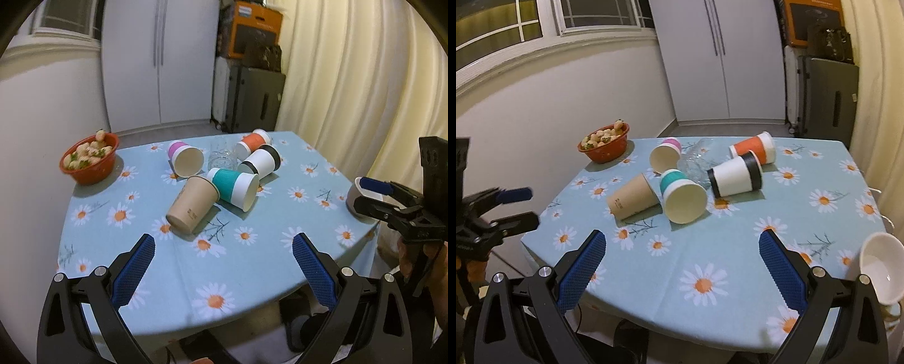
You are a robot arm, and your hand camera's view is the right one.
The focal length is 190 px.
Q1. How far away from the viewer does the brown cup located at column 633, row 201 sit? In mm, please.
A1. 335 millimeters

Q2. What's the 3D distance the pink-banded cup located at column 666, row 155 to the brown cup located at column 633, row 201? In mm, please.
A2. 139 millimeters

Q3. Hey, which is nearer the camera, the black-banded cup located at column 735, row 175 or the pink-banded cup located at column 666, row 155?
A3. The black-banded cup

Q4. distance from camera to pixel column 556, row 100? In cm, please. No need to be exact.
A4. 68 centimeters

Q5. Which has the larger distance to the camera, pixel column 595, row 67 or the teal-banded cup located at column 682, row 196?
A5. Pixel column 595, row 67

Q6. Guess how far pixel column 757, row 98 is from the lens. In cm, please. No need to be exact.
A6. 139 centimeters

